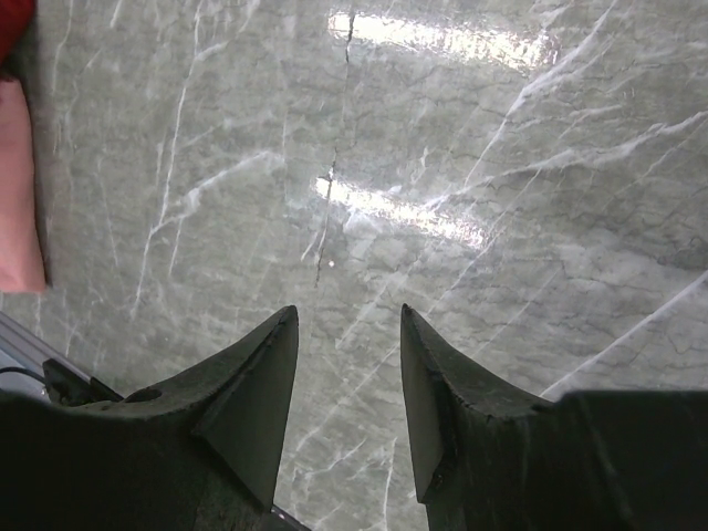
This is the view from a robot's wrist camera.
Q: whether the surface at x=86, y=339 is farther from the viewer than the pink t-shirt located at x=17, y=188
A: Yes.
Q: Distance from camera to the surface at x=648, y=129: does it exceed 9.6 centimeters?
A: Yes.
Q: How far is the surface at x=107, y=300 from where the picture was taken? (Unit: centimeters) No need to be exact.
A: 42 centimeters.
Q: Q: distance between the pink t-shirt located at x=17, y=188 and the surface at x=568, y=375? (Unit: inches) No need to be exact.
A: 19 inches.
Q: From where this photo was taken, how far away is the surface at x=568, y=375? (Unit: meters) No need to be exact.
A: 0.22 meters.
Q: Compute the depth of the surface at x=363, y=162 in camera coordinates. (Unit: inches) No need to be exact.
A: 9 inches.
